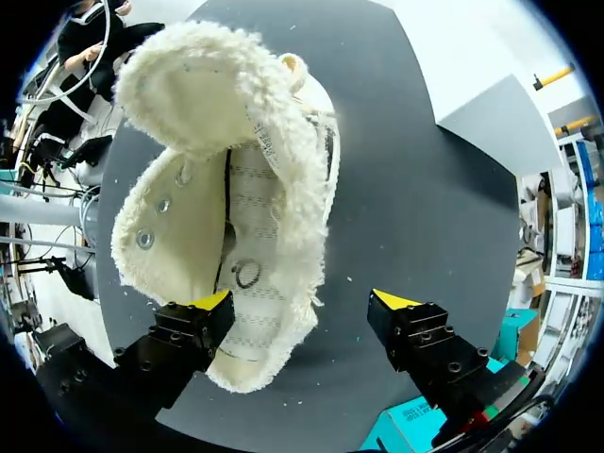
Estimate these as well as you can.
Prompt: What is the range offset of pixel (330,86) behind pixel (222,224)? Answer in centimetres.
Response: 3.3cm.

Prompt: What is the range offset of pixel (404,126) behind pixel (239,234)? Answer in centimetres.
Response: 3.3cm.

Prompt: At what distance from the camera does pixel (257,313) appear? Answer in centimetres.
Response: 14.8cm.

